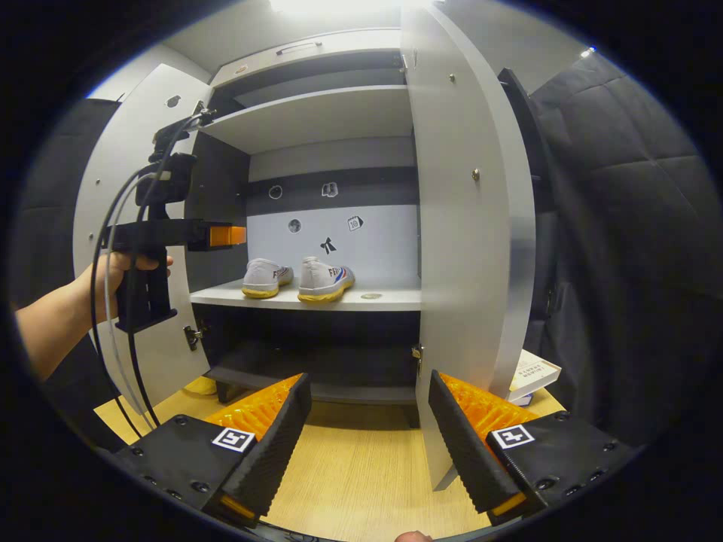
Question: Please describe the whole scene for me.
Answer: An open cabinet with pale doors and shelves stands on a light wood-coloured surface, with dark fabric hanging on either side. Footwear sits on one of its shelves, and a hand on the left holds a black device with cables. The black and orange jaws of a gripper reach in from the bottom of the view.

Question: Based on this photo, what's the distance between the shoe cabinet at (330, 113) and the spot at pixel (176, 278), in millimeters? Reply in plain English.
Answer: The distance is about 508 millimetres.

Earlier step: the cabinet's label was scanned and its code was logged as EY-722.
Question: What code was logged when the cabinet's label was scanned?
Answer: The code logged for the cabinet's label was EY-722.

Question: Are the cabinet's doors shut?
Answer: No, they're open.

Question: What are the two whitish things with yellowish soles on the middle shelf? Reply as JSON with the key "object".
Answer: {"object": "pair of shoes"}

